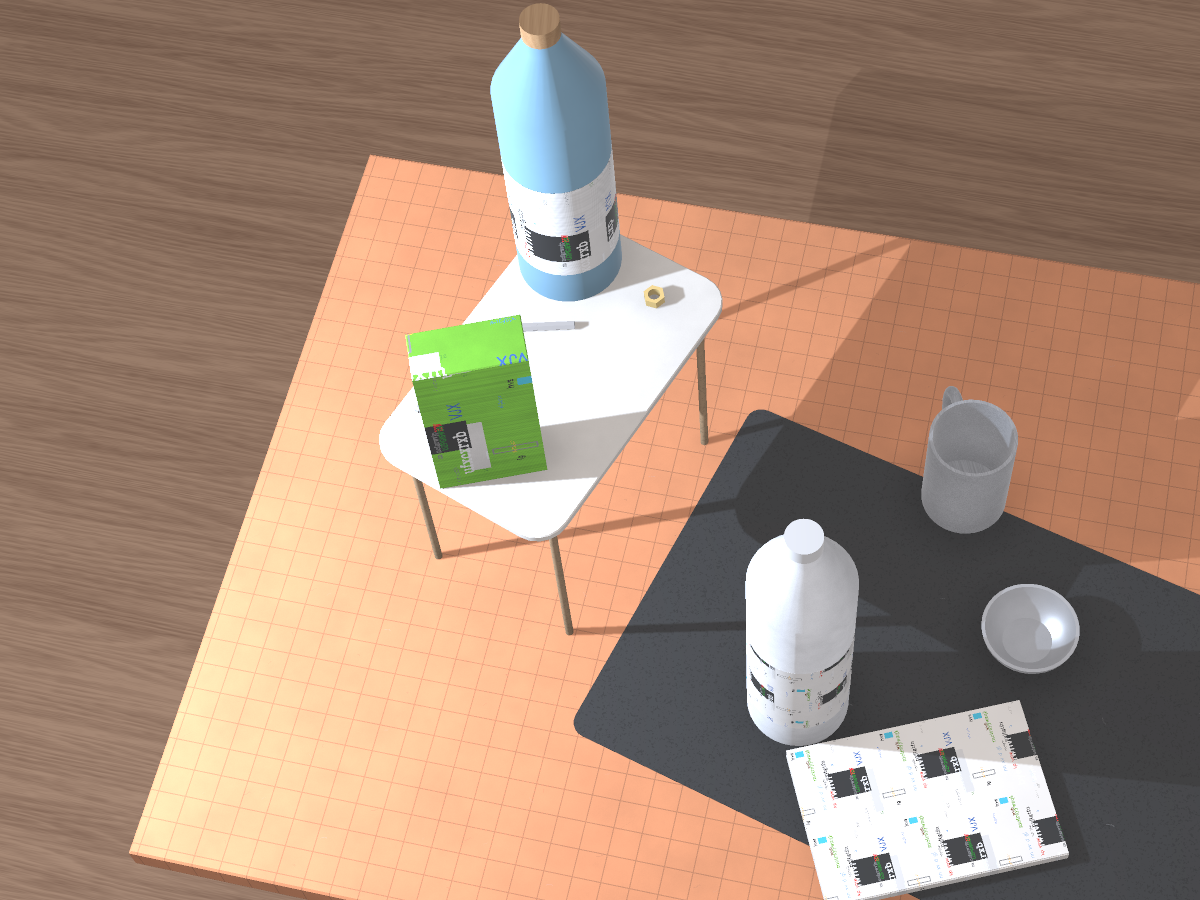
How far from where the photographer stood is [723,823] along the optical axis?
189.6cm

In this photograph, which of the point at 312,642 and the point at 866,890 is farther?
the point at 312,642

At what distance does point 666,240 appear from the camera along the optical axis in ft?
7.180

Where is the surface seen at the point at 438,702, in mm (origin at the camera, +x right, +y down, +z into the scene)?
(-142, 221, 1966)

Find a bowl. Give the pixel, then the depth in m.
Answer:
(1030, 628), 1.960 m

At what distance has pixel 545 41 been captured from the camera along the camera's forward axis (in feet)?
5.363

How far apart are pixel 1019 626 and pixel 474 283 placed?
621 mm

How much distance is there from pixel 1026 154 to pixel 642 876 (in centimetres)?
164.8

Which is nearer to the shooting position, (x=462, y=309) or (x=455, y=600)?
(x=455, y=600)

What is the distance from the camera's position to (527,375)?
66.03 inches

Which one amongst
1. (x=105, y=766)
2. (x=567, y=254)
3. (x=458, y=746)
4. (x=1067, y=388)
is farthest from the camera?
(x=105, y=766)

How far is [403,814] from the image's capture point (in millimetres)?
1918

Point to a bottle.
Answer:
[557,160]

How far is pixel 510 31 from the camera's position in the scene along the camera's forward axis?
337.9cm

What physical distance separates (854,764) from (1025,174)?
59.12 inches

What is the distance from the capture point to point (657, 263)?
6.228ft

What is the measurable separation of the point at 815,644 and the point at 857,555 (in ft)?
0.922

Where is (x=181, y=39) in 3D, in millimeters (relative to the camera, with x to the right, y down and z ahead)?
(-636, -624, 3411)

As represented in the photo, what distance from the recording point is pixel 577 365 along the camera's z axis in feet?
6.083
